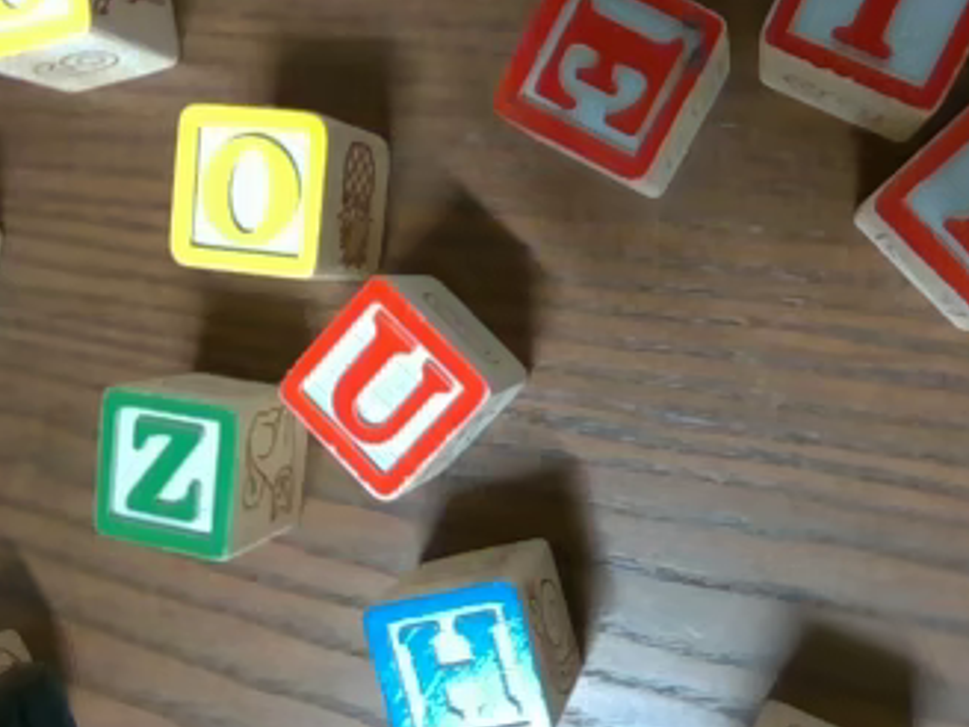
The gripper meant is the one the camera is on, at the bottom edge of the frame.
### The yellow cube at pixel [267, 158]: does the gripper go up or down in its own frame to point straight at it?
up

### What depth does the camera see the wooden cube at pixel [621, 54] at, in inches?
6.2 in

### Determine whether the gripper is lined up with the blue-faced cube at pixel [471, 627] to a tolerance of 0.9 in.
nope

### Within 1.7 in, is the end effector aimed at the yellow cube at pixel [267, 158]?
nope

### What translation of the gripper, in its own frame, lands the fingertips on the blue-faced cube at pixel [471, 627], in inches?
0.4 in left; 1.6 in down; 2.5 in forward

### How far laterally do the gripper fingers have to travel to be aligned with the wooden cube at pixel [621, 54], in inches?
0.6 in right

